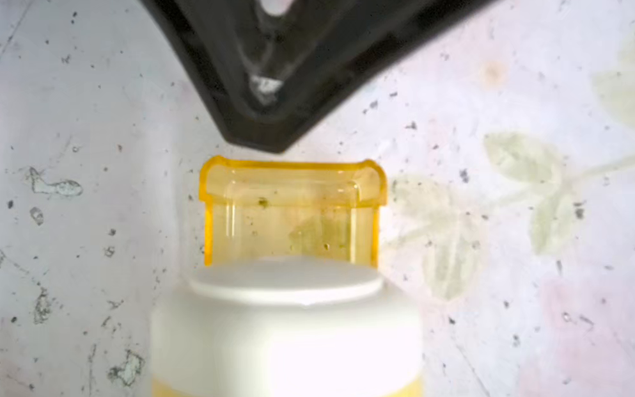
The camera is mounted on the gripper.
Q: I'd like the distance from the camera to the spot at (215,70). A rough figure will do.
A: 79 millimetres.
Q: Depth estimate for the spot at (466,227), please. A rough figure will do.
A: 142 millimetres.
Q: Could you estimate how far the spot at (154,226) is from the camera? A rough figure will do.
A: 147 millimetres.
